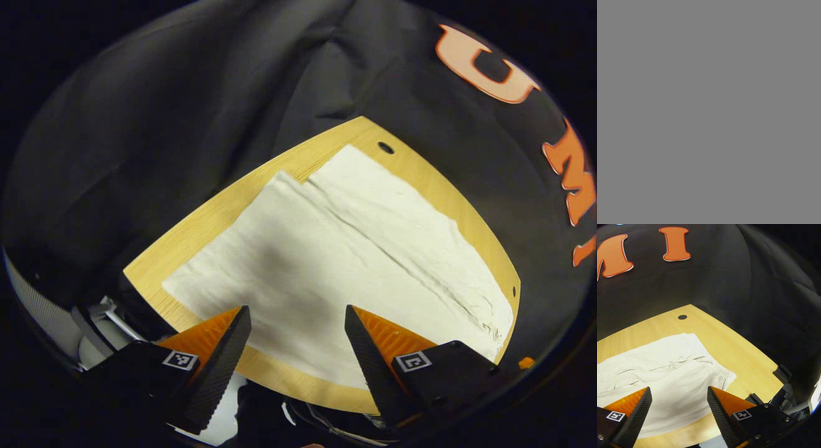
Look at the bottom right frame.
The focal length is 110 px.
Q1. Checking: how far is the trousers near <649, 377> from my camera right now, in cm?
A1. 28.5 centimeters

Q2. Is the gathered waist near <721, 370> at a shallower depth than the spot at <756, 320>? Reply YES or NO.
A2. YES

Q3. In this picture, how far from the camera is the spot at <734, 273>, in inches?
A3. 27.5 inches

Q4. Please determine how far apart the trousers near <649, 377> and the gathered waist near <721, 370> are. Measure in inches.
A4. 9.3 inches

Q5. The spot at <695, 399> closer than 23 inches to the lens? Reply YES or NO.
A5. YES

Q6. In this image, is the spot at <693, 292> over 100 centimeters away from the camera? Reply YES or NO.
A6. NO

